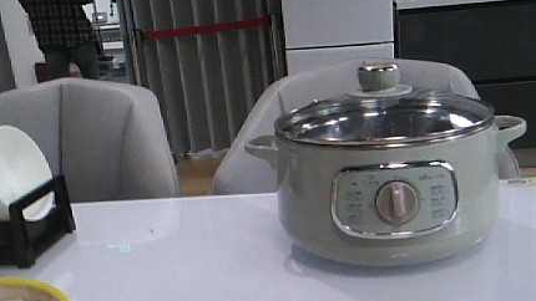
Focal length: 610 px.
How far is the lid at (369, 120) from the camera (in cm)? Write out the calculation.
Physical size ≈ 23.0 cm
Edges: (275, 129), (491, 110)
Size in the image = √((491 − 275)² + (129 − 110)²) = 217 px
Distance = focal length × physical size / size in the image = 610 × 23.0 / 217 = 64.7 cm
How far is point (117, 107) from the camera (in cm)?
104.7
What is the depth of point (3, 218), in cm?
72.5
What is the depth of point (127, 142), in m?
1.025
